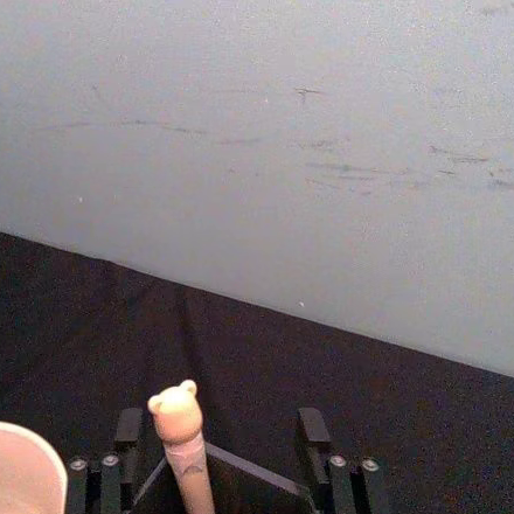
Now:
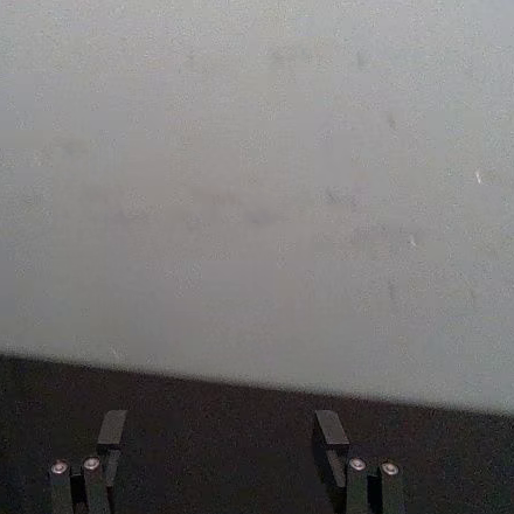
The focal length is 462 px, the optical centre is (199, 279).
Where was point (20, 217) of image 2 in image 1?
[235, 157]
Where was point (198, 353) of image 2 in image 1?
[391, 316]
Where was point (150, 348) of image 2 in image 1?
[339, 303]
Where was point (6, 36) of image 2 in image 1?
out of view
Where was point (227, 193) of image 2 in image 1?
[473, 150]
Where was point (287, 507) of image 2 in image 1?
[495, 491]
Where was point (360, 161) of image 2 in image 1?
out of view
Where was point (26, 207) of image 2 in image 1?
[243, 147]
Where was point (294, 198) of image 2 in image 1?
out of view
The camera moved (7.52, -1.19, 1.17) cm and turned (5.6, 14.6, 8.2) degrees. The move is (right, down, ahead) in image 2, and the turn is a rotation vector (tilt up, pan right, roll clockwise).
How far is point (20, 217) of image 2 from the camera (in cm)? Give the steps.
Match in image 1: (235, 157)
Lens distortion: small
With the camera's turn undone = (235, 157) rotated by (-5.6, -14.6, -8.2) degrees = (102, 207)
Shift in x = 102 - 20 = 82 px
Pixels from centre = 102 - 199 = -97 px
Depth = (focal length × move right - pixels from centre × move ahead) / shift = (462 × 7.52 - (-97) × 1.17) / 82 = (3474.24 - (-113.49)) / 82 = 3587.73 / 82 = 43.8 cm
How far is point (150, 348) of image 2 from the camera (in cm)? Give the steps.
Match in image 1: (339, 303)
Lens distortion: small
With the camera's turn undone = (339, 303) rotated by (-5.6, -14.6, -8.2) degrees = (223, 335)
Shift in x = 223 - 150 = 73 px
Pixels from centre = 223 - 199 = 24 px
Depth = (focal length × move right - pixels from centre × move ahead) / shift = (462 × 7.52 - 24 × 1.17) / 73 = (3474.24 - 28.08) / 73 = 3446.16 / 73 = 47.2 cm
